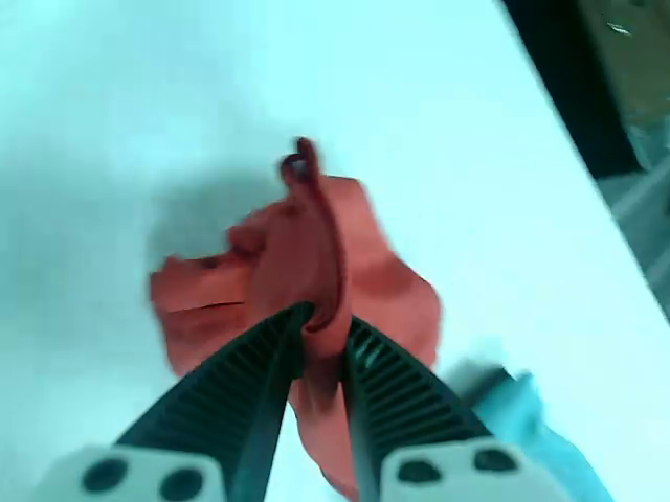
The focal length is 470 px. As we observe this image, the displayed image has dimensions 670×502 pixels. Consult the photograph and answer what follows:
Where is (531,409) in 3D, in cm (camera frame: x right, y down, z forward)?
(12.9, 10.9, 32.7)

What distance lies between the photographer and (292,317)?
12.8 centimetres

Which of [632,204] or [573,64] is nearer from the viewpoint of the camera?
[573,64]

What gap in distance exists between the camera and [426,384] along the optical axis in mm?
102

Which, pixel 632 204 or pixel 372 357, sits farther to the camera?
pixel 632 204

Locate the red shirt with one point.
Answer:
(304, 252)

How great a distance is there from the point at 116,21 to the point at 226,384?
27.8 cm

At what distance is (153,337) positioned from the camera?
287mm

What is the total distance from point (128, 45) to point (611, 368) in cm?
44.0

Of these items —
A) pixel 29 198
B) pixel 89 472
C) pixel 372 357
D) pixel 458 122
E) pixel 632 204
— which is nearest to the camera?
pixel 89 472

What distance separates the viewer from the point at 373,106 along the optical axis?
1.128ft

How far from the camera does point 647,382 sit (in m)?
0.42

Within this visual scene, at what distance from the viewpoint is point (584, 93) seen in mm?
1023

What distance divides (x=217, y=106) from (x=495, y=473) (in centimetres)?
28.6

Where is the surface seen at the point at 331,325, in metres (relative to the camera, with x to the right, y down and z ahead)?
(-0.003, 0.019, 0.119)

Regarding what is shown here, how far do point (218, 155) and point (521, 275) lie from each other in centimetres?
24.9

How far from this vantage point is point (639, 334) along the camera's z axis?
41.6 cm

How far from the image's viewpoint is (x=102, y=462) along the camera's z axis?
0.244ft
